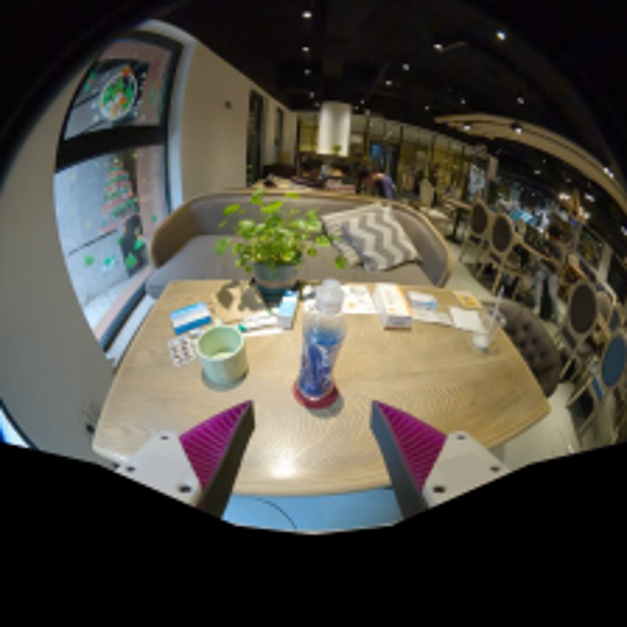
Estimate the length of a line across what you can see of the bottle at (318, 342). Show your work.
Physical size ≈ 5.2 cm
Endpoints: (304, 341), (340, 344)
Size in the image = sqrt((340 - 304)^2 + (344 - 341)^2) = 36 px
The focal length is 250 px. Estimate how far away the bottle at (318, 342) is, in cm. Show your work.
Distance from the camera = focal length * physical size / size in the image = 250 * 5.2 / 36 = 36.1 cm
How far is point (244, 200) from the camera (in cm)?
148.6
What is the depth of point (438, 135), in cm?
457.0
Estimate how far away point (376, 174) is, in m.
2.416
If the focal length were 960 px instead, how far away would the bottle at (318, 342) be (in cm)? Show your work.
Distance from the camera = focal length * physical size / size in the image = 960 * 5.2 / 36 = 138.7 cm
